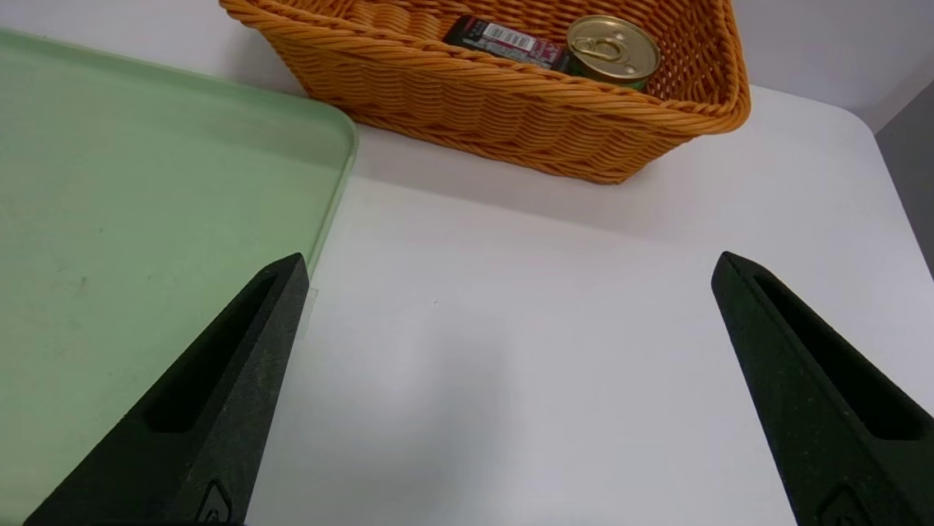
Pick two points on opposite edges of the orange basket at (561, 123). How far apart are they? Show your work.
Physical span ≈ 25.9 cm
Edge pixels: (304, 88), (748, 88)
Apparent span = 748 - 304 = 444 px
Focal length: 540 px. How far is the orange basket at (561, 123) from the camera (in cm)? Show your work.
Distance = focal length · physical span / apparent span = 540 · 25.9 / 444 = 31.5 cm
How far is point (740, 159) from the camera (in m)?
0.40
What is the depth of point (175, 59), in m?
0.36
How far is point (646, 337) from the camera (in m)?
0.30
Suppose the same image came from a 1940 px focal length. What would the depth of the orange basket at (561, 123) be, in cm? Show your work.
Distance = focal length · physical span / apparent span = 1940 · 25.9 / 444 = 113.2 cm
